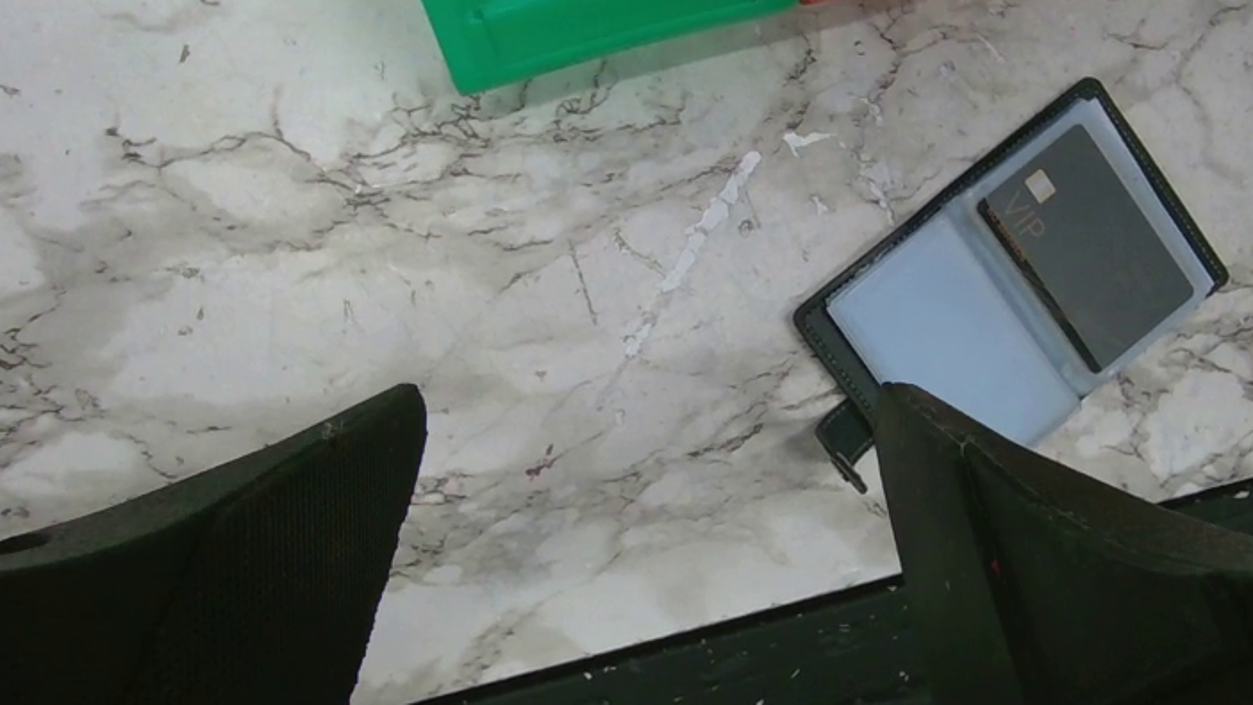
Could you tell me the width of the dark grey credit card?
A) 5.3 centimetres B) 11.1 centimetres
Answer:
A)
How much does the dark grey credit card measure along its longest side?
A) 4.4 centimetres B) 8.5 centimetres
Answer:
B)
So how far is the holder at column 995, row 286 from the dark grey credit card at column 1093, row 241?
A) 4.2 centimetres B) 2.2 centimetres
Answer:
A)
